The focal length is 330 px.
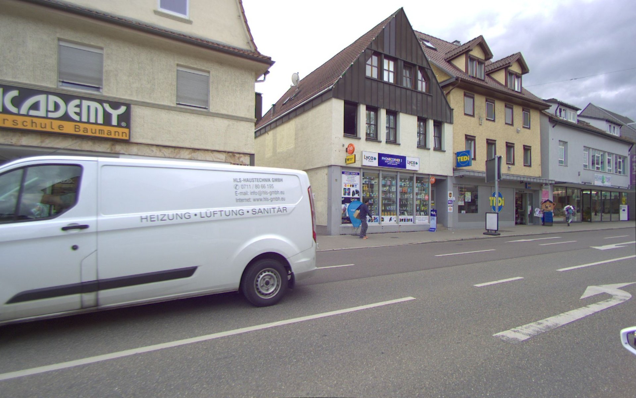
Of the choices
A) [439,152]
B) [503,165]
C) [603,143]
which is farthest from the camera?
[603,143]

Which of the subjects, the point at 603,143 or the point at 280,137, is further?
the point at 603,143

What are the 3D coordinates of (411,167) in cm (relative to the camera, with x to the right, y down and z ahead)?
(504, -181, 1800)

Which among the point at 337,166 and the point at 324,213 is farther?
the point at 337,166

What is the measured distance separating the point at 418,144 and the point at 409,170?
1.56 m

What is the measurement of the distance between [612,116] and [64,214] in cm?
5229

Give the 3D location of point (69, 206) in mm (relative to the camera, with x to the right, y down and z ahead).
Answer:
(-2722, 51, 3536)

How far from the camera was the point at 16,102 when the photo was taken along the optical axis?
9505 millimetres

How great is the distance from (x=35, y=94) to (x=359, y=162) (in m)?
12.4

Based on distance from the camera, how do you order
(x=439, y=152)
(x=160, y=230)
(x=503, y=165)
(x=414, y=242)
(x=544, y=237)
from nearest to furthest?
1. (x=160, y=230)
2. (x=414, y=242)
3. (x=544, y=237)
4. (x=439, y=152)
5. (x=503, y=165)

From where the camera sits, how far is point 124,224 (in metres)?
3.70

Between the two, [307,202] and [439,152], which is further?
[439,152]

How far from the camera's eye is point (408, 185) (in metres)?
18.5

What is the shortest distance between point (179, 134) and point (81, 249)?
9307 mm

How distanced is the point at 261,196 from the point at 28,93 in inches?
384

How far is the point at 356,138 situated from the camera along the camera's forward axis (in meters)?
16.2

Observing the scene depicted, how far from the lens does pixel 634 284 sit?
6.03 m

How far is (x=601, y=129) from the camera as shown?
31504mm

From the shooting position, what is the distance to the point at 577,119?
3189 centimetres

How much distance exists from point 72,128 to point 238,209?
29.8 feet

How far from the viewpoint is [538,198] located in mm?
25193

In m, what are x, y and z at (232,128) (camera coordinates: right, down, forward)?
(-3.51, -2.78, 12.95)

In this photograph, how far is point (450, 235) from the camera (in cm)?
1531
